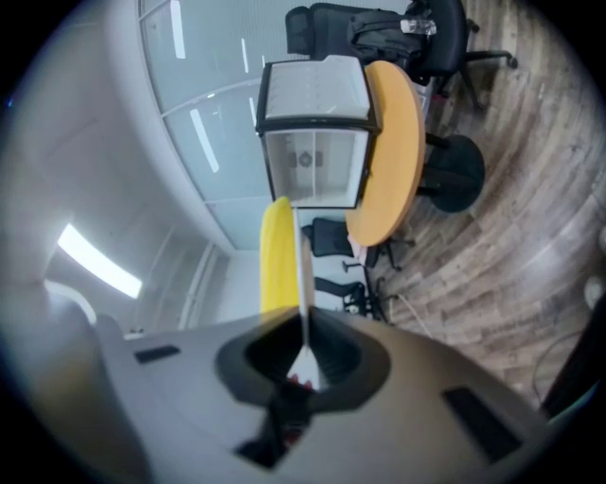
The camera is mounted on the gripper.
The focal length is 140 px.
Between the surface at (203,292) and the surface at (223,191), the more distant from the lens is the surface at (203,292).
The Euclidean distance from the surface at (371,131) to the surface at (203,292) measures two hundred seventy-five centimetres.
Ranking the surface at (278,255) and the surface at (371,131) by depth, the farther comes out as the surface at (371,131).
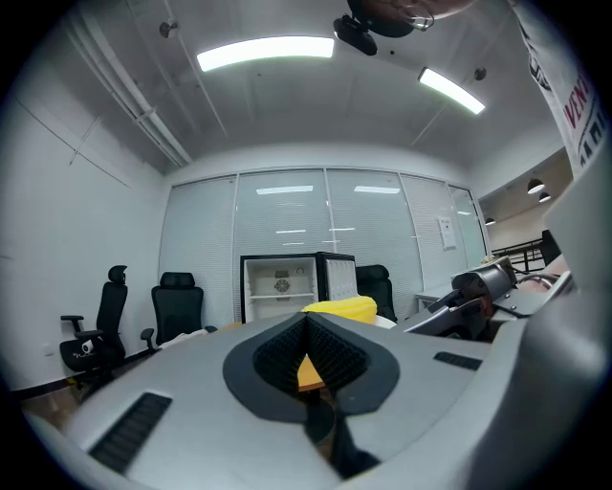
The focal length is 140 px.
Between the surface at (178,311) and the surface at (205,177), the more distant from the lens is the surface at (205,177).
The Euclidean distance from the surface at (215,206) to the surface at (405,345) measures one hundred ninety-one centimetres.
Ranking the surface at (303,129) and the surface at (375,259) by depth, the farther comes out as the surface at (303,129).
